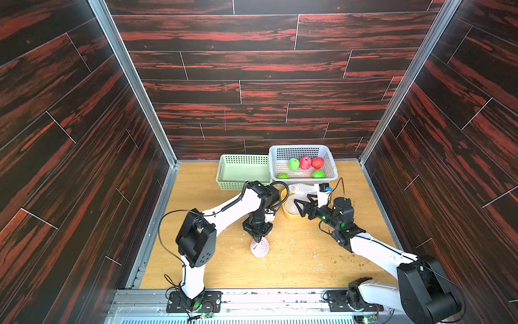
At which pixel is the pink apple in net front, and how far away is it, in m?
(305, 162), 1.121 m
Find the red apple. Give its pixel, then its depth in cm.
(317, 163), 112.4 cm
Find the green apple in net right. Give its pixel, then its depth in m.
(294, 164), 1.129 m
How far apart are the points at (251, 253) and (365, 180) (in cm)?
77.3
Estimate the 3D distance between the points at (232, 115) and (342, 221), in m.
0.706
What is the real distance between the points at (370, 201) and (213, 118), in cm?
91.8
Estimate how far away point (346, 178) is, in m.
1.132
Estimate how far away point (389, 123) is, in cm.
102.4
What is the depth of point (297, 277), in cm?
81.1
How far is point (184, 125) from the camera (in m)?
1.049
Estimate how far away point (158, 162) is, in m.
1.098
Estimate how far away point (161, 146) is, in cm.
113.2
